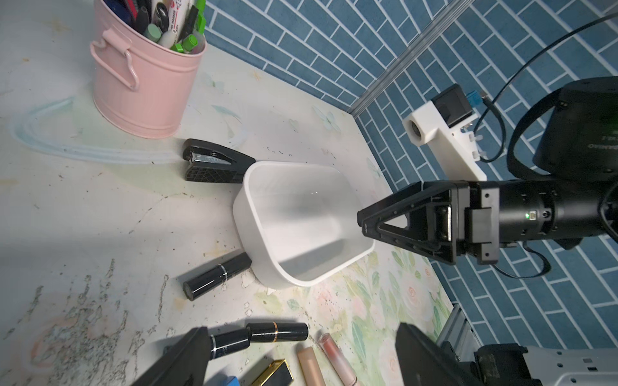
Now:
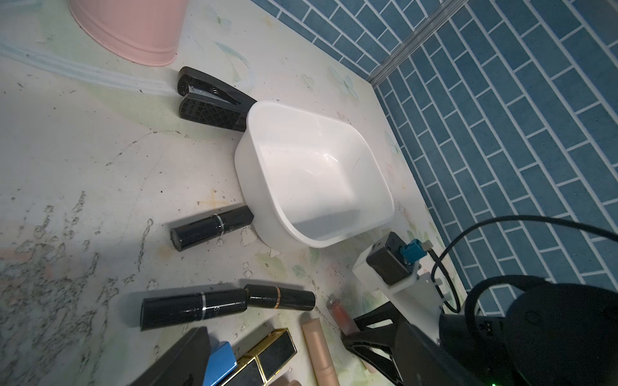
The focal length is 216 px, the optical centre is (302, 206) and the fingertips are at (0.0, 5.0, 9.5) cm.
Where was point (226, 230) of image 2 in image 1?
[229, 276]
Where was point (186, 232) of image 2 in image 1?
[196, 284]
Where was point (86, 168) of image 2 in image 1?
[114, 238]
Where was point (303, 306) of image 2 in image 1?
[298, 336]
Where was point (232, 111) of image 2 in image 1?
[229, 170]
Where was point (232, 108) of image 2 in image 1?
[230, 169]
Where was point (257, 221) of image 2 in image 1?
[255, 264]
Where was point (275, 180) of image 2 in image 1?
[268, 225]
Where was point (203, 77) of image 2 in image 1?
[204, 145]
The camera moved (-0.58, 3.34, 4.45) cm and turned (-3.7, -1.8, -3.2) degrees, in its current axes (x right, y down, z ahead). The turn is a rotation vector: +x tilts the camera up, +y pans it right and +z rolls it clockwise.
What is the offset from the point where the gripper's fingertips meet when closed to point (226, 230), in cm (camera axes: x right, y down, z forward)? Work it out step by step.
In image 1: (229, 276)
Lens distortion: small, but non-square pixels can throw off triangulation
Depth by eye ~ 20.7 cm
Right of the camera ~ -7.3 cm
Down from the camera ~ 2.1 cm
From the fingertips = (right, down, depth) - fingertips = (-7.3, 2.1, 20.7) - (0.0, 5.0, 9.5) = (-7.3, -2.9, 11.2) cm
Is that point where the fingertips would close? no
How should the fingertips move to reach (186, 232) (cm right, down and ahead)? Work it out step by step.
In image 1: (196, 284)
Lens distortion: small, but non-square pixels can throw off triangulation
Depth by eye ~ 18.3 cm
Right of the camera ~ -9.8 cm
Down from the camera ~ 2.0 cm
From the fingertips = (right, down, depth) - fingertips = (-9.8, 2.0, 18.3) - (0.0, 5.0, 9.5) = (-9.8, -3.0, 8.8) cm
Is that point where the fingertips would close? no
